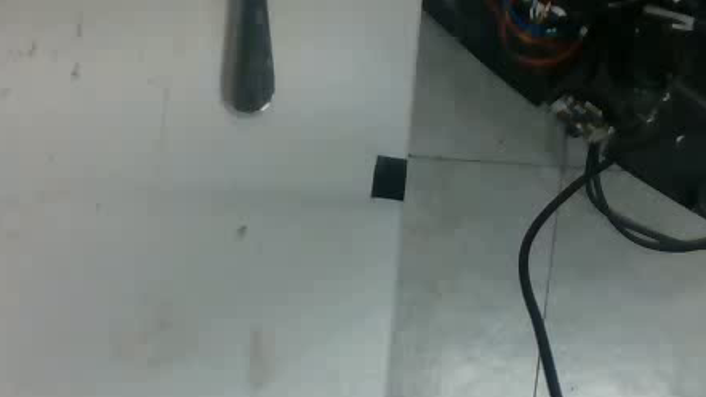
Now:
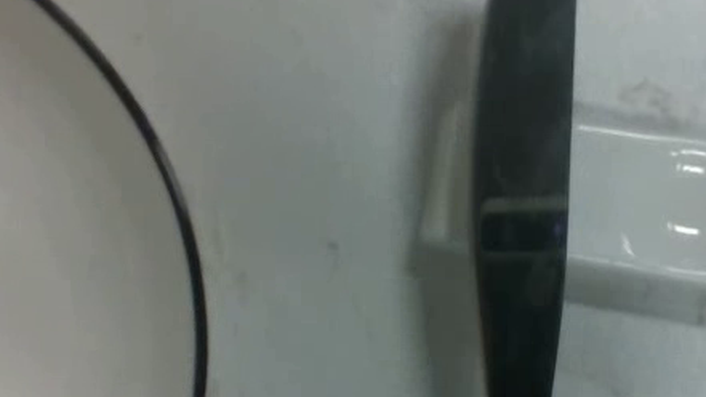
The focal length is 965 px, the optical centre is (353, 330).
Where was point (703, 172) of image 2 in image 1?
out of view
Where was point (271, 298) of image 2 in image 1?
out of view
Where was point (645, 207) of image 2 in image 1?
out of view
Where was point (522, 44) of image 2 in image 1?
out of view
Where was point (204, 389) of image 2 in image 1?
out of view
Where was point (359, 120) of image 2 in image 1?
out of view
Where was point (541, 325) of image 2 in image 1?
out of view
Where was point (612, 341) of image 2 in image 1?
out of view
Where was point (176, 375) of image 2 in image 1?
out of view
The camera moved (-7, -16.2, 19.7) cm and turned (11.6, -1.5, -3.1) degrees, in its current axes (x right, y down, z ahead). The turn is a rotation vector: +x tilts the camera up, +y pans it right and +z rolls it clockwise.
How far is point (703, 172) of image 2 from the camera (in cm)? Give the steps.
Match in image 1: out of view, so can't triangulate
Depth ≈ 21.1 cm
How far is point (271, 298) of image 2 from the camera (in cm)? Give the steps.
Match in image 1: out of view, so can't triangulate
Depth ≈ 22.7 cm
